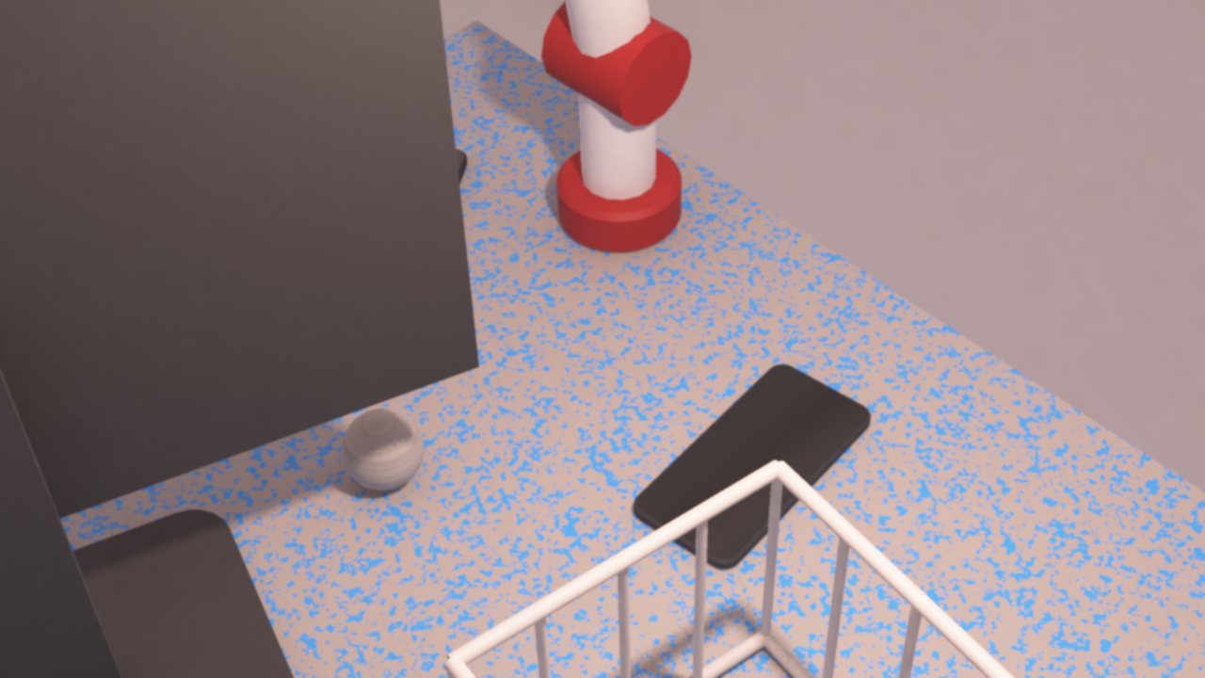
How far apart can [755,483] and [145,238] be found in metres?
0.304

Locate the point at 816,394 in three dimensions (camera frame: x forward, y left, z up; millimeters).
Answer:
(1049, -132, -34)

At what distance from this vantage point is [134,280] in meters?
0.758

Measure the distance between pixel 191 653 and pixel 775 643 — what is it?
0.316 m

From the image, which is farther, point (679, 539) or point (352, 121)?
point (679, 539)

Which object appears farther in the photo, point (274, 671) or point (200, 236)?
point (274, 671)

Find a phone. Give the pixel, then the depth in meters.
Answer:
[746, 443], 1.021 meters

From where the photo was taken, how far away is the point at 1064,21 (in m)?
2.591

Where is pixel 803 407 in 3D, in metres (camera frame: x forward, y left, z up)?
(1.041, -0.123, -0.042)

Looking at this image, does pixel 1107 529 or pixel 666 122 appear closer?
pixel 1107 529

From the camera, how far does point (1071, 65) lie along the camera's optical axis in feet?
8.241

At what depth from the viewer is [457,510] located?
1001 mm

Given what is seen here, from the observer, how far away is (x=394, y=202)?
798 mm

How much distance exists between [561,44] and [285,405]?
13.37 inches

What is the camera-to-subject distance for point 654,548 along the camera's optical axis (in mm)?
793

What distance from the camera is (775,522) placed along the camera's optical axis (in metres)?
0.852

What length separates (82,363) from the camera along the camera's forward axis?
2.544 ft

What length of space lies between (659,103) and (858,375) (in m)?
0.214
